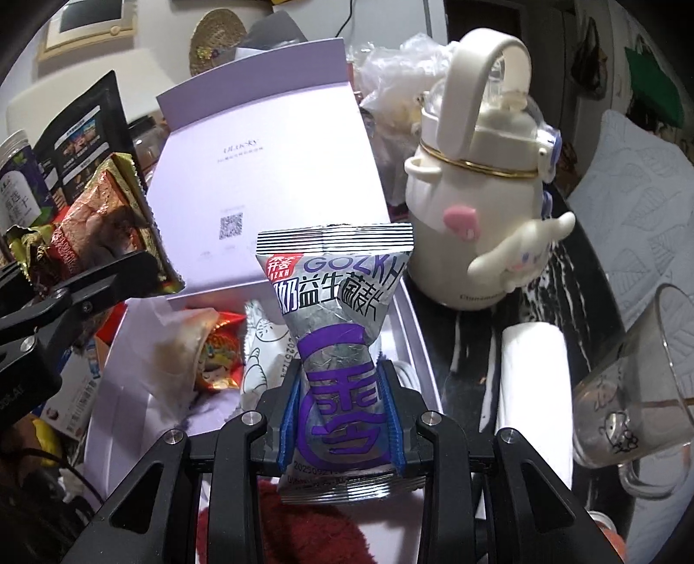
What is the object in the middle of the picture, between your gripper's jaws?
It is a sealed silver snack packet with purple printing.
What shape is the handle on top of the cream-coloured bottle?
The handle is a rounded arch, like an upside-down U.
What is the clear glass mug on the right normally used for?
Holding drinks
How far is the open lilac box at pixel (416, 329) from me, looking through this camera, in inches? Number only.
5.2
